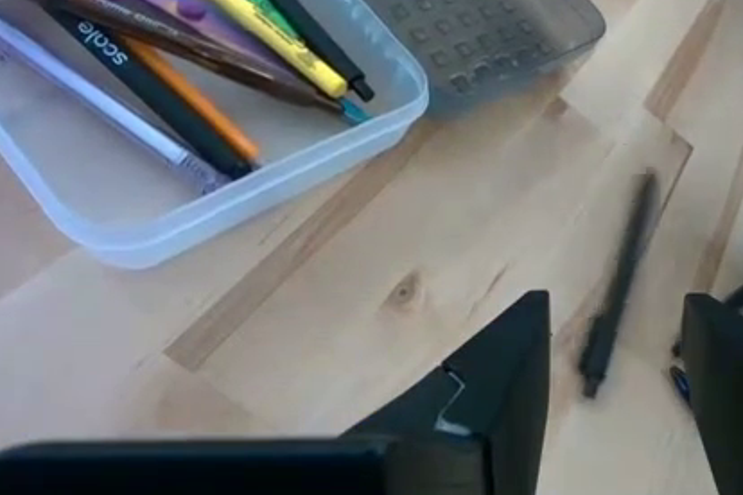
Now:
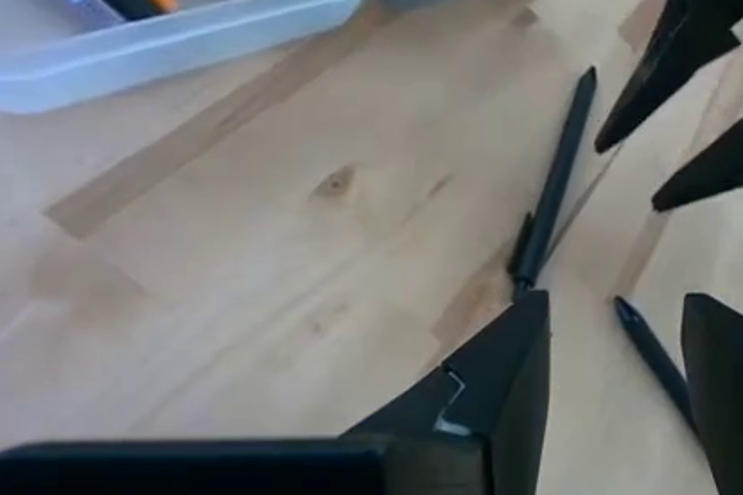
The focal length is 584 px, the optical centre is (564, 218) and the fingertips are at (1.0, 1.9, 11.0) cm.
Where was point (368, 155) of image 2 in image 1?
[430, 261]
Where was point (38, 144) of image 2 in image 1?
[155, 291]
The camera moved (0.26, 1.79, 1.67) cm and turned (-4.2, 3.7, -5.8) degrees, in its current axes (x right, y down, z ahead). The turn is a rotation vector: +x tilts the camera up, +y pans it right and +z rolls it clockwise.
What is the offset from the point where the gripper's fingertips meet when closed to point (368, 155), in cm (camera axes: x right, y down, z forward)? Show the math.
Same point in image 1: (430, 261)
Lens distortion: small
Without the rotation = (430, 261) rotated by (4.2, -3.7, 5.8) degrees = (388, 203)
Shift in y = 203 - 155 = 48 px
Pixels from centre = 203 - 218 = -15 px
Depth = (focal length × move down - pixels from centre × move ahead) / shift = (584 × 1.79 - (-15) × 1.67) / 48 = (1045.36 - (-25.05)) / 48 = 1070.41 / 48 = 22.3 cm
Right of the camera = (x - centre x) × depth / focal length = (368 - 564) × 22.3 / 584 = -7.5 cm
Down from the camera = (y - centre y) × depth / focal length = (155 - 218) × 22.3 / 584 = -2.4 cm
From the fingertips = (right, down, depth) - fingertips = (-7.5, -2.4, 22.3) - (1.0, 1.9, 11.0) = (-8.5, -4.3, 11.3) cm
Between the fingers? no
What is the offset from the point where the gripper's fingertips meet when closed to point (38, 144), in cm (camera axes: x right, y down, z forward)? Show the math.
Same point in image 1: (155, 291)
Lens distortion: small
Without the rotation = (155, 291) rotated by (4.2, -3.7, 5.8) degrees = (94, 205)
Shift in y = 205 - 144 = 61 px
Pixels from centre = 205 - 218 = -13 px
Depth = (focal length × move down - pixels from centre × move ahead) / shift = (584 × 1.79 - (-13) × 1.67) / 61 = (1045.36 - (-21.71)) / 61 = 1067.07 / 61 = 17.5 cm
Right of the camera ≈ -16.0 cm
Down from the camera ≈ -2.3 cm
From the fingertips = (right, down, depth) - fingertips = (-16.0, -2.3, 17.5) - (1.0, 1.9, 11.0) = (-17.0, -4.2, 6.5) cm
Between the fingers? no
